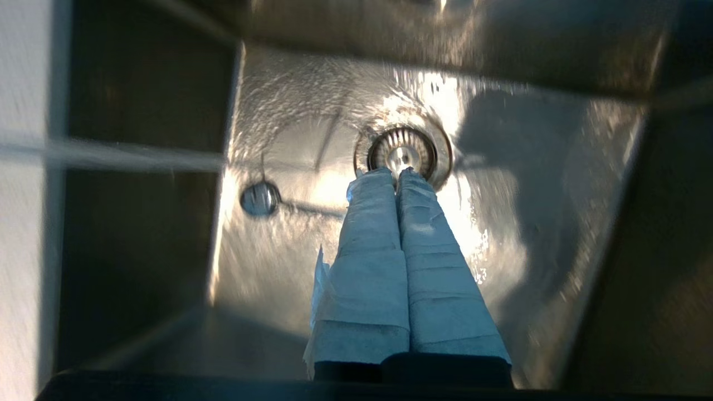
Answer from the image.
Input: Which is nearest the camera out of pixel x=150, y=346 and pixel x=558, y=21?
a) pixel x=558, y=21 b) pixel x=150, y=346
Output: a
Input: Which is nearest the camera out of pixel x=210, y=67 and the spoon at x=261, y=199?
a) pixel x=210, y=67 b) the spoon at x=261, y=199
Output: a
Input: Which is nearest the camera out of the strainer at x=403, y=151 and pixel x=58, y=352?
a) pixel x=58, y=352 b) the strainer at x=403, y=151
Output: a
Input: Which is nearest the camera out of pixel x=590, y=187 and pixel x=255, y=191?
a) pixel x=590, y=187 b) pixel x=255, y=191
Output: a
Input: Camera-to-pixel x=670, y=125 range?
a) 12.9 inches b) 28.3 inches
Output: a
